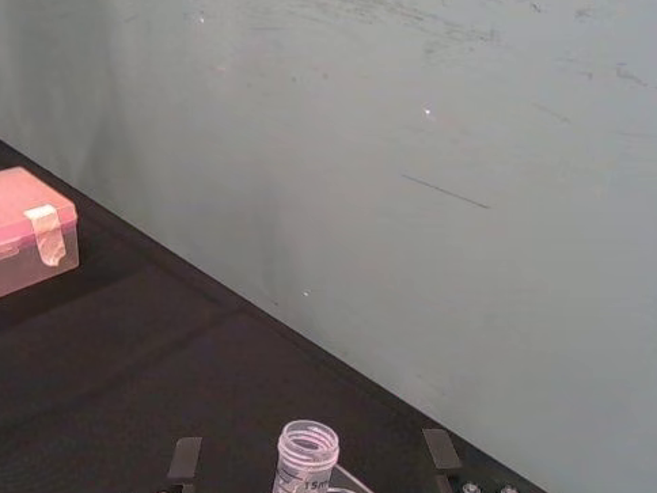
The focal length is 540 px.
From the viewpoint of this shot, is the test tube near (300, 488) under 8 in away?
yes
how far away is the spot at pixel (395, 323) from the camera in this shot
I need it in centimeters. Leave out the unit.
78.3
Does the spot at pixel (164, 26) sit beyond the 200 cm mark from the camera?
no
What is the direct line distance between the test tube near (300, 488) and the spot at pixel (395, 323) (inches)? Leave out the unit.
25.0
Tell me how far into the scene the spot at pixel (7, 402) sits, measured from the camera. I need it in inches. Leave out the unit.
11.6
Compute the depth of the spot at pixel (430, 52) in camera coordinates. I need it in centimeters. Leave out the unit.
61.2
